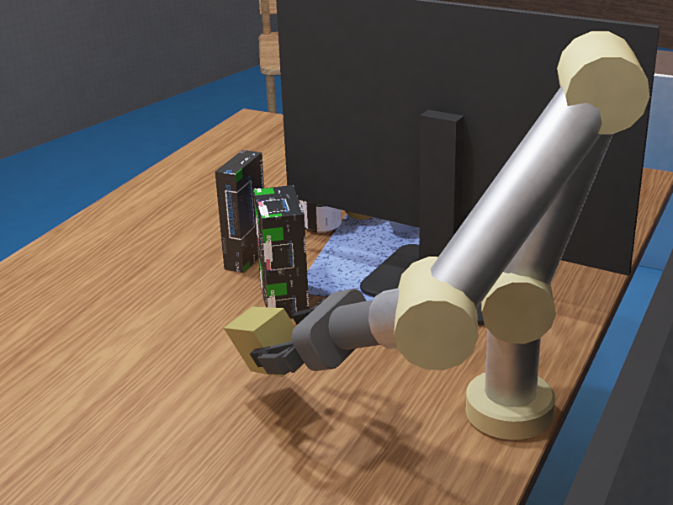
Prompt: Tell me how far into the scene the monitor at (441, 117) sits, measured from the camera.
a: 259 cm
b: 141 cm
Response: b

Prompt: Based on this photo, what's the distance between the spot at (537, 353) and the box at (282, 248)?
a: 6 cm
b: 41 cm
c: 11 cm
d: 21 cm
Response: b

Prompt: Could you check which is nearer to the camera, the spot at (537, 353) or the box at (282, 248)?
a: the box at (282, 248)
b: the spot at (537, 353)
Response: b

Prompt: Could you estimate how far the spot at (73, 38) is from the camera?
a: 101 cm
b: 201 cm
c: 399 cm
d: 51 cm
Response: c

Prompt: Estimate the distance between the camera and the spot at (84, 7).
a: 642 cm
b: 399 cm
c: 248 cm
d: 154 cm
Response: b

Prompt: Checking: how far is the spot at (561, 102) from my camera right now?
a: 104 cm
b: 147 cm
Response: a

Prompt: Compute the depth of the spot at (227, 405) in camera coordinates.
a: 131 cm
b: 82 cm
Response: a

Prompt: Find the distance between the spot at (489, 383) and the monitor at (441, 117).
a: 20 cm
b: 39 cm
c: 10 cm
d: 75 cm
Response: b

